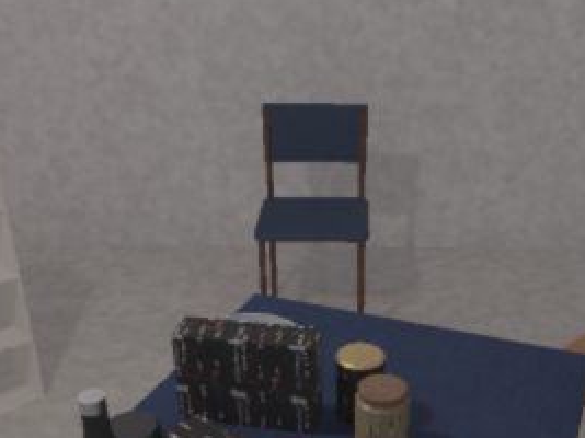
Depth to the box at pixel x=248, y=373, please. approx. 1174 millimetres
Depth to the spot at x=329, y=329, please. approx. 1487 millimetres
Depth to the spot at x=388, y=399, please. approx. 1094 millimetres
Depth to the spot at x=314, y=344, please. approx. 1146 millimetres
